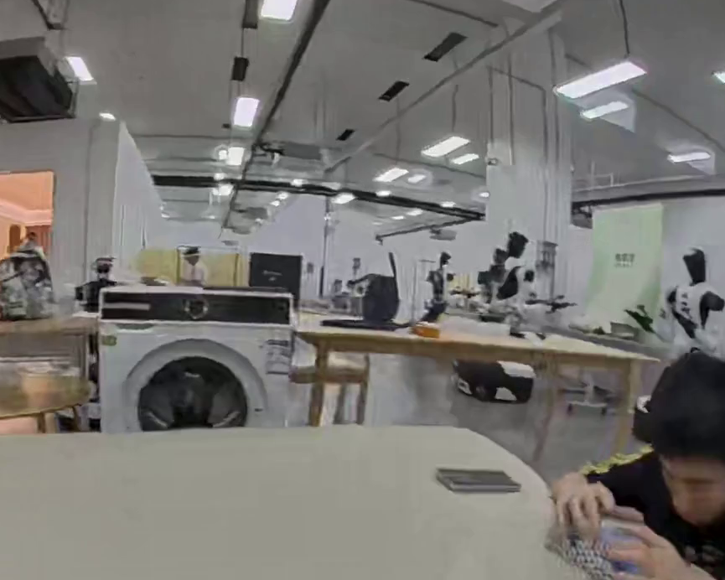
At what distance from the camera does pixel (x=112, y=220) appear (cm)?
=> approx. 571.1 centimeters
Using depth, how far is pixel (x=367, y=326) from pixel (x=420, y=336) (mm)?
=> approx. 225 millimeters
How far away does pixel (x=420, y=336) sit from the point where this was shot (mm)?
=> approx. 1667 millimeters
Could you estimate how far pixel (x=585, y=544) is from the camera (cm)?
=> approx. 54.9 centimeters
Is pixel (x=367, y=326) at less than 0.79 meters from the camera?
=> no
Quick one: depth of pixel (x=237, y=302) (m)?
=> approx. 1.406 meters
